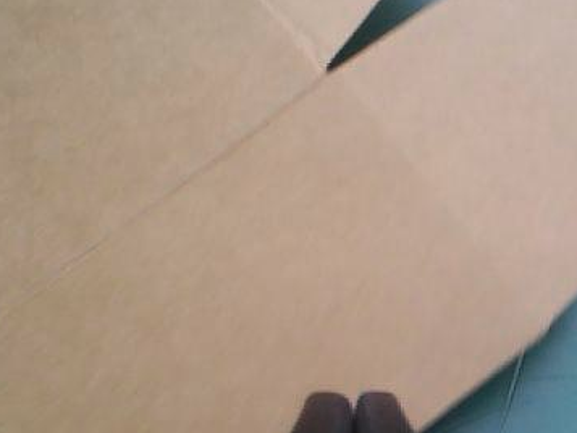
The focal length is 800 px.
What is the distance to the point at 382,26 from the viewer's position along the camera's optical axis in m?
0.282

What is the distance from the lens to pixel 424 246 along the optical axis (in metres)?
0.227

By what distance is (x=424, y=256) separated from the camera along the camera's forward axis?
225 mm

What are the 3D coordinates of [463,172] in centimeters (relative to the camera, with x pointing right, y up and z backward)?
(5.2, 1.3, -23.7)

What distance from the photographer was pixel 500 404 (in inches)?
8.61

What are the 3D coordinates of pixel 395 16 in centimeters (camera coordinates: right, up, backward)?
(3.8, 7.1, -28.3)

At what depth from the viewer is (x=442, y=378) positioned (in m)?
0.210

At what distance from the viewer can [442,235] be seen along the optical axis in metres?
0.228

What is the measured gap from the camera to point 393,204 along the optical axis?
23.2 cm

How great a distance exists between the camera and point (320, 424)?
0.342ft

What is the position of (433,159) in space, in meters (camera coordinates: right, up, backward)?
(0.044, 0.017, -0.239)

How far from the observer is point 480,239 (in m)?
0.228
